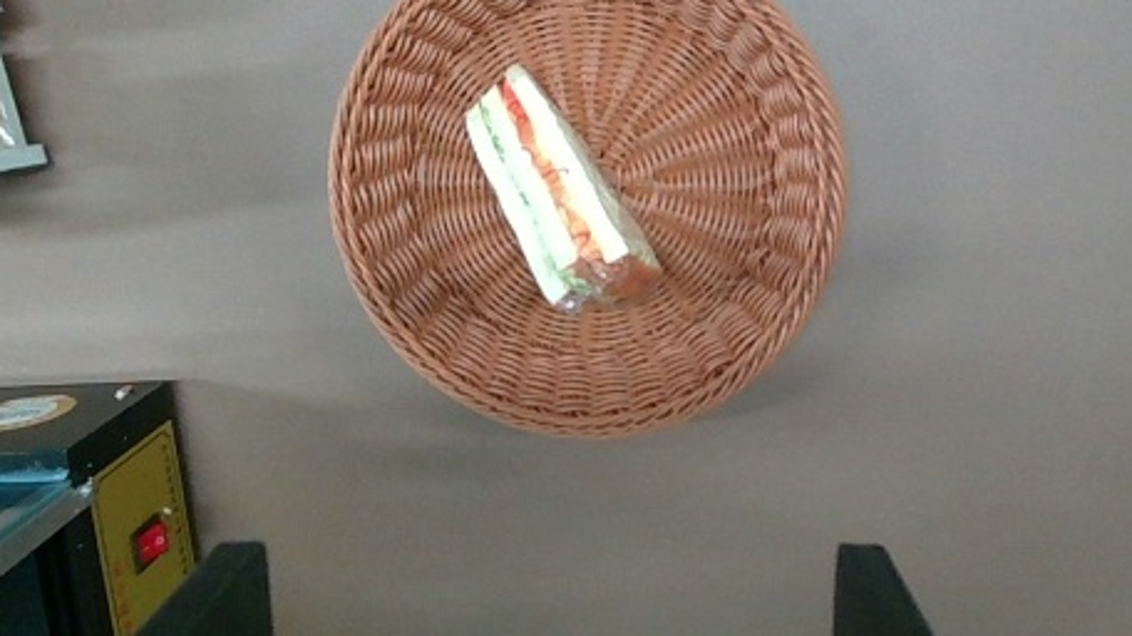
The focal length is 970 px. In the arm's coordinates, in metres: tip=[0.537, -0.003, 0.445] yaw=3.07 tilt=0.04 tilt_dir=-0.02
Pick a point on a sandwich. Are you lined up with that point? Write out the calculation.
Sandwich: at (557, 195)
Spot straight below the gripper: (630, 245)
Gap right in the picture ≈ -0.039 m
Gap up in the picture ≈ 0.024 m
Picture right, in the arm's axes = (cos(yaw), sin(yaw)) = (cos(3.07), sin(3.07)) = (-0.997, 0.072)
Picture up, in the arm's axes = (-sin(yaw), cos(yaw)) = (-0.072, -0.997)
Move = gap right × picture right + gap up × picture up = -0.039 × (-0.997, 0.072) + 0.024 × (-0.072, -0.997) = (0.037, -0.027) m
New position = tip + move = (0.537, -0.003) + (0.037, -0.027) = (0.574, -0.030) m
Length of the move = √(0.037² + (-0.027)²) = 0.046 m
Lined up (within 0.02 m)? 0.046 ≥ 0.02, so no
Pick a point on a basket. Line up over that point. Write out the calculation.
Basket: at (750, 90)
Spot straight below the gripper: (630, 245)
Gap right in the picture ≈ 0.069 m
Gap up in the picture ≈ 0.077 m
Picture right, in the arm's axes = (cos(yaw), sin(yaw)) = (cos(3.07), sin(3.07)) = (-0.997, 0.072)
Picture up, in the arm's axes = (-sin(yaw), cos(yaw)) = (-0.072, -0.997)
Move = gap right × picture right + gap up × picture up = 0.069 × (-0.997, 0.072) + 0.077 × (-0.072, -0.997) = (-0.074, -0.072) m
New position = tip + move = (0.537, -0.003) + (-0.074, -0.072) = (0.463, -0.075) m
Length of the move = √((-0.074)² + (-0.072)²) = 0.103 m
Lined up before moving (within 0.02 m)? 0.103 ≥ 0.02, so no
